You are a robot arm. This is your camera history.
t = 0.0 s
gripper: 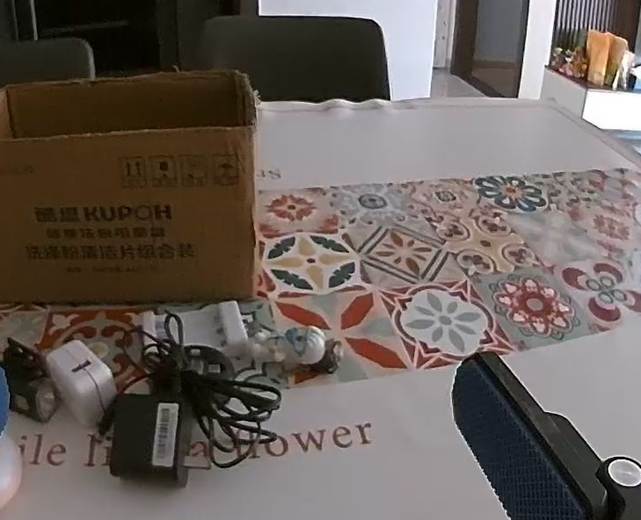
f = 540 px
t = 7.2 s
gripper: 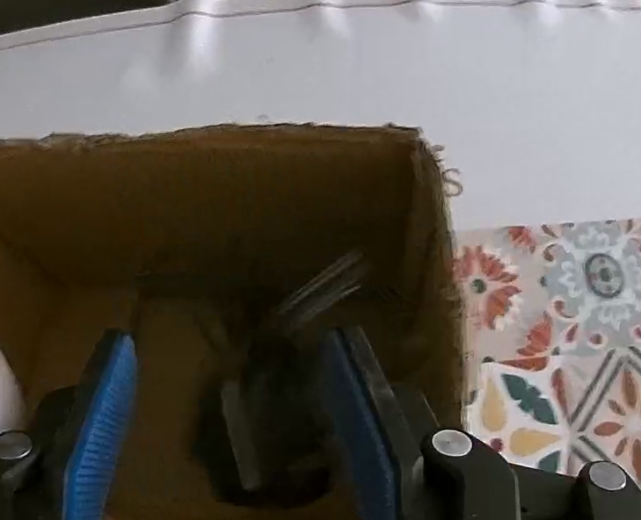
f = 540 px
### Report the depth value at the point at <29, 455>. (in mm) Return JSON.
{"answer_mm": 73}

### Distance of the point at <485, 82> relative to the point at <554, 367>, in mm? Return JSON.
{"answer_mm": 241}

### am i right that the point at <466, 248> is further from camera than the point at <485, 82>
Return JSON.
{"answer": false}

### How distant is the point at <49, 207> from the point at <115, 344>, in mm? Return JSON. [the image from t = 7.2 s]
{"answer_mm": 170}

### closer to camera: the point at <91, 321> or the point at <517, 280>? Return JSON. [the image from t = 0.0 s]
{"answer": "point at <91, 321>"}

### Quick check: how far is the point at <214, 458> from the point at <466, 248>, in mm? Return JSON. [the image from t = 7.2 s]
{"answer_mm": 200}

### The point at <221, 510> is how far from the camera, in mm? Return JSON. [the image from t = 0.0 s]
{"answer_mm": 286}

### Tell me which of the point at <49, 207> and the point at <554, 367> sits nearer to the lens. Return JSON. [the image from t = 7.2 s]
{"answer": "point at <49, 207>"}

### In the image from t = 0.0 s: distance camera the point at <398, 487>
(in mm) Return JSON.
{"answer_mm": 308}

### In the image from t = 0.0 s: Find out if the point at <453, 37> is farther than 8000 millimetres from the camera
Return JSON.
{"answer": false}

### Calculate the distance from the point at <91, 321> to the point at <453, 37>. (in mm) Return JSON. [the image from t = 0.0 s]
{"answer_mm": 3929}

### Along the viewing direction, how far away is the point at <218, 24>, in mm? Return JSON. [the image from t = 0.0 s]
{"answer_mm": 959}

